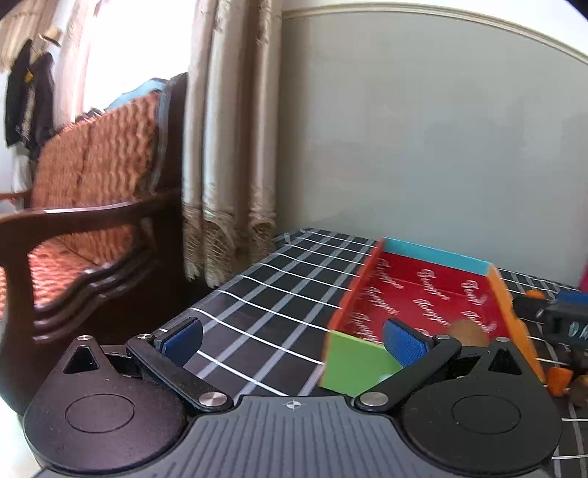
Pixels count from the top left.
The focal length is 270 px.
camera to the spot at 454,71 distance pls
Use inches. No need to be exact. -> It's about 16in away.
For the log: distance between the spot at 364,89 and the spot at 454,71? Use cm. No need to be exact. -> Straight line: 21cm.
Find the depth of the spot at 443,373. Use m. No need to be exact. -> Its depth is about 0.07m.
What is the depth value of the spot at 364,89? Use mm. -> Roughly 499mm.
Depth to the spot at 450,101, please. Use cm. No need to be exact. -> It's roughly 43cm from the lens.
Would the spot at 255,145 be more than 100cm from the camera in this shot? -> no
